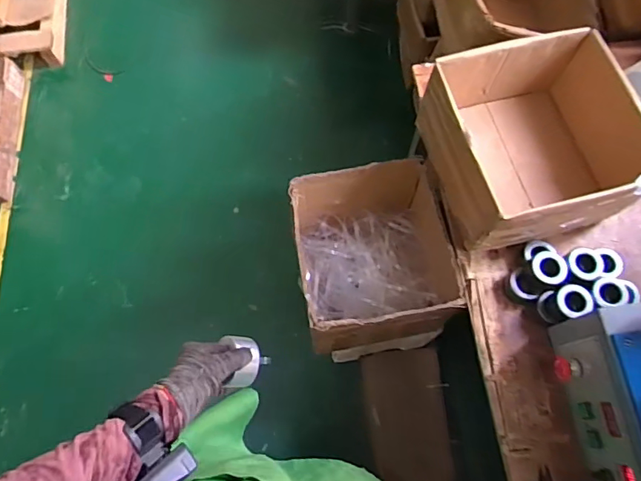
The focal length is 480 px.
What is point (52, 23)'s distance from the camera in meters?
1.79

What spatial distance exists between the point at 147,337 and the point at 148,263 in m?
0.23

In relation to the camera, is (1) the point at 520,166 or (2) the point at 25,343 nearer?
(1) the point at 520,166

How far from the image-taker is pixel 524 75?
0.94 m

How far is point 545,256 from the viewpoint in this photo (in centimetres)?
83.3

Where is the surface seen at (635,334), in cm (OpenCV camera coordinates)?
(40.9, 12.3, 61.7)

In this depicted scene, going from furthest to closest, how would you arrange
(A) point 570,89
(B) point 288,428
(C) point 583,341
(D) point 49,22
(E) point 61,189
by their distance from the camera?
(D) point 49,22
(E) point 61,189
(B) point 288,428
(A) point 570,89
(C) point 583,341

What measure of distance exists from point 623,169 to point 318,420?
1010 mm

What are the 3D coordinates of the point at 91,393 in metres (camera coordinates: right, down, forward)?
(-0.680, 0.454, 1.408)

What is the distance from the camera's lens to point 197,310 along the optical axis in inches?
55.92

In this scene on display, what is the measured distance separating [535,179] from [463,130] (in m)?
0.20

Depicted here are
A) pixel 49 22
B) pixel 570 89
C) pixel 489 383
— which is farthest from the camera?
pixel 49 22

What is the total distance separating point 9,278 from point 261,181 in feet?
2.85

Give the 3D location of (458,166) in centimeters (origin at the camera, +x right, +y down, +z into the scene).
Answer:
(23.9, -12.8, 82.8)

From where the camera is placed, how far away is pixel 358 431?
138.5 centimetres

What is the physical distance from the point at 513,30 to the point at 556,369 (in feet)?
2.33

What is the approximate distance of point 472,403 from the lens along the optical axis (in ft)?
3.94

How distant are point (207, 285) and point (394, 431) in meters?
0.70

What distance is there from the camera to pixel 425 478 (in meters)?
1.33

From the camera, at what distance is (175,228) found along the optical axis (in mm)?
1530

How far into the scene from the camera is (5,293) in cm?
151.6

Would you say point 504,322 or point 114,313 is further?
point 114,313

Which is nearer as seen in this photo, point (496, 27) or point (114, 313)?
point (496, 27)
